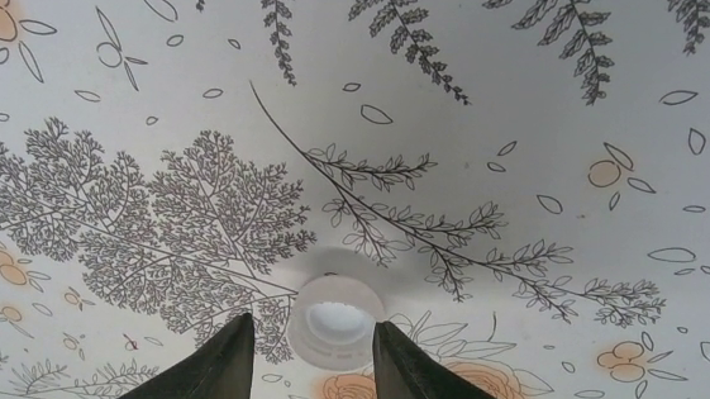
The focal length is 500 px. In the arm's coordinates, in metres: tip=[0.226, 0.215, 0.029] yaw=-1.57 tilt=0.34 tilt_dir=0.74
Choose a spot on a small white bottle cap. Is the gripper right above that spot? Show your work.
Small white bottle cap: pixel (337, 310)
Where the gripper would land: (324, 297)
Offset right in the image ≈ 0.004 m
Offset up in the image ≈ -0.006 m
Image right, in the arm's axes = (cos(yaw), sin(yaw)) = (cos(-1.57), sin(-1.57)) = (0.001, -1.000)
Image up, in the arm's axes = (-sin(yaw), cos(yaw)) = (1.000, 0.001)
Move = offset right × image right + offset up × image up = 0.004 × (0.001, -1.000) + (-0.006) × (1.000, 0.001) = (-0.006, -0.004) m
Goal = tip + move = (0.226, 0.215) + (-0.006, -0.004) = (0.220, 0.211) m
Length of the move = √((-0.006)² + (-0.004)²) = 0.007 m
Lined up (within 0.02 m)? 0.007 < 0.02, so yes
